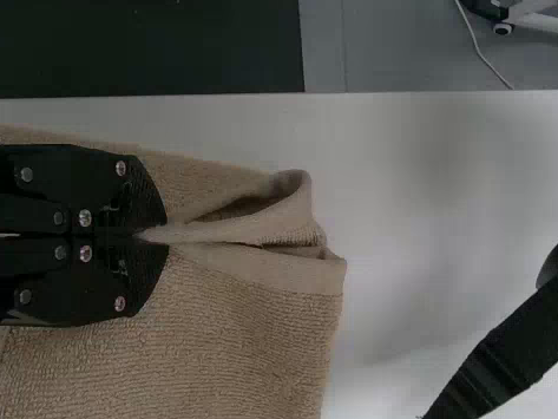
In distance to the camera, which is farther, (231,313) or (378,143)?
(378,143)

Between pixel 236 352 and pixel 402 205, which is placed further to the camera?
pixel 402 205

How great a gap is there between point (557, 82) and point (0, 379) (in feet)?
5.66

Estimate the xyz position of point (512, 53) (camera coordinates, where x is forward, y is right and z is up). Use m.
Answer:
(1.429, 0.739, 0.496)

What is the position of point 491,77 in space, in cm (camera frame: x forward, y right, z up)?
(140.1, 65.6, 41.1)

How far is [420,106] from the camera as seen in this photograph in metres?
0.32

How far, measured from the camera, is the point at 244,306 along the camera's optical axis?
9.91 inches

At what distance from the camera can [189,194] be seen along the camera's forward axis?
257 mm

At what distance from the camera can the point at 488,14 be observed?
1.35 meters

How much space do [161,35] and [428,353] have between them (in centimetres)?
52.2

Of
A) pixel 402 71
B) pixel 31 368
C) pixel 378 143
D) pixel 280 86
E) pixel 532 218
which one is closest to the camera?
pixel 31 368

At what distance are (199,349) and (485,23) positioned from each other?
1473 mm

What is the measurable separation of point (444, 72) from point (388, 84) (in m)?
0.20

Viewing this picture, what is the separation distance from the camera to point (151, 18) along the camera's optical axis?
629 mm

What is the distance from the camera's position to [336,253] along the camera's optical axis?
0.30 m

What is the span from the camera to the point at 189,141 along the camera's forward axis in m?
0.27

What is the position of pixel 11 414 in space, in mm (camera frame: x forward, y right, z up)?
(222, -124, -96)

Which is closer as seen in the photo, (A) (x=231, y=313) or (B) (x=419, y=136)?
(A) (x=231, y=313)

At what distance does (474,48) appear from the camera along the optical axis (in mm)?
1379

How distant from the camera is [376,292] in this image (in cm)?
31.4

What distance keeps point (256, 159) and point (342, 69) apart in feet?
3.34

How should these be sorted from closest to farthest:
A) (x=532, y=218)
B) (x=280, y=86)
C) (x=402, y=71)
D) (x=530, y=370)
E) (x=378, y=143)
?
(x=530, y=370)
(x=378, y=143)
(x=532, y=218)
(x=280, y=86)
(x=402, y=71)

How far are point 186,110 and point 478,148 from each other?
0.702 feet
